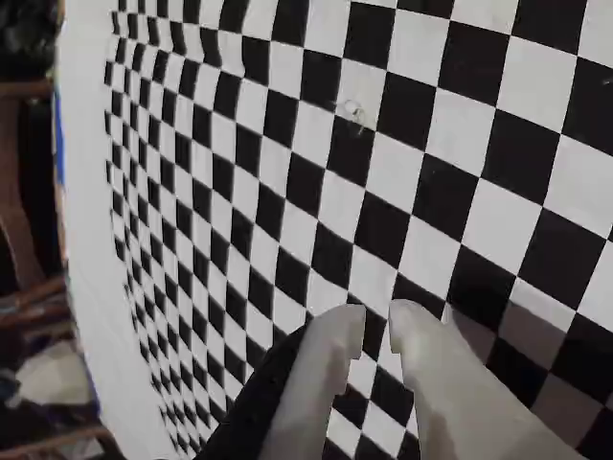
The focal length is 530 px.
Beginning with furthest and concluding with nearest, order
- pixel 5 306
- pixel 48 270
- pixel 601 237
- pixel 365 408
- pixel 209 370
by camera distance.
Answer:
pixel 5 306 > pixel 48 270 > pixel 209 370 > pixel 365 408 > pixel 601 237

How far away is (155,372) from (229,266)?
20.4 centimetres

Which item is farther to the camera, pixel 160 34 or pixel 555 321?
pixel 160 34

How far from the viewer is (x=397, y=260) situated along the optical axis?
169 millimetres

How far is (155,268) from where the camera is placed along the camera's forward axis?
0.34 m

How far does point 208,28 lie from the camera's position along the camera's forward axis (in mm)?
225

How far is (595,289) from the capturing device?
0.12m

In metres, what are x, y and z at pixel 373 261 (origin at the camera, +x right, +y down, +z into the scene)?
(0.010, 0.012, 0.177)

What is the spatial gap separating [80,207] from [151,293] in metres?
0.20

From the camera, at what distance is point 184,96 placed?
0.840 ft

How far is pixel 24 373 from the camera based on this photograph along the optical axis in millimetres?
1176

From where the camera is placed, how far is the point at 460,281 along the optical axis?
0.496ft

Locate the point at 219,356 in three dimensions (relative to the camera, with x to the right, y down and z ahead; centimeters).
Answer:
(-7.2, 7.5, 28.8)

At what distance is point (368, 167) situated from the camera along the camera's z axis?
17.0 cm

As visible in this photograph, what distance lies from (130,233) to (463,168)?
295 mm

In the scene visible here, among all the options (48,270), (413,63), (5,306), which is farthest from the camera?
(5,306)

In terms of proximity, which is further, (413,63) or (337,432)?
(337,432)

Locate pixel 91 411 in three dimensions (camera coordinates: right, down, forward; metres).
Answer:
(-0.759, 0.557, 1.309)

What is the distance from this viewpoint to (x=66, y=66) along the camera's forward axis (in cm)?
46.1

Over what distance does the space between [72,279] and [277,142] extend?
53.2 cm

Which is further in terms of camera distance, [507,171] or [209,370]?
[209,370]

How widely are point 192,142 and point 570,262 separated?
199mm

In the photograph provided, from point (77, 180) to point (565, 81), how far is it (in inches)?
19.45
